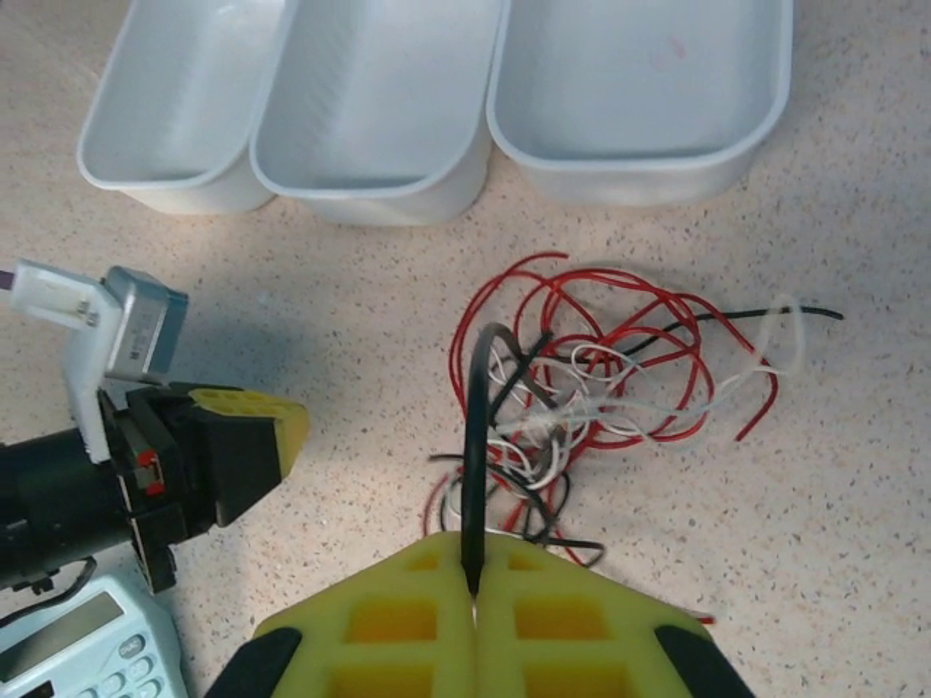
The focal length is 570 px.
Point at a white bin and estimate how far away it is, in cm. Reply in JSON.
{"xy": [629, 102], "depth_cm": 38.4}
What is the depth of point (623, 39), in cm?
40.0
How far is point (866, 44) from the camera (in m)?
0.354
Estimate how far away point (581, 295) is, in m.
0.358
